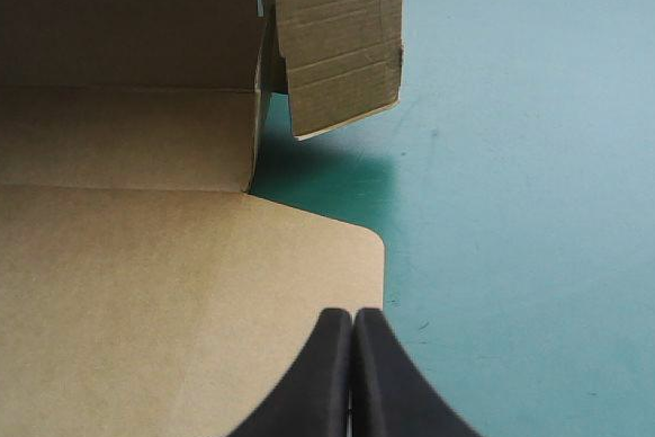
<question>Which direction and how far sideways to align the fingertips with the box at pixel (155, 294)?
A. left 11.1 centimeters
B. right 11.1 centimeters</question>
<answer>A. left 11.1 centimeters</answer>
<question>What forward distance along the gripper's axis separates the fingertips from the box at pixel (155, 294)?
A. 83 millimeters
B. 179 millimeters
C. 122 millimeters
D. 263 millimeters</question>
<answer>B. 179 millimeters</answer>
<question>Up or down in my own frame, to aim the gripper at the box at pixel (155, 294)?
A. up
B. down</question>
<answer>B. down</answer>
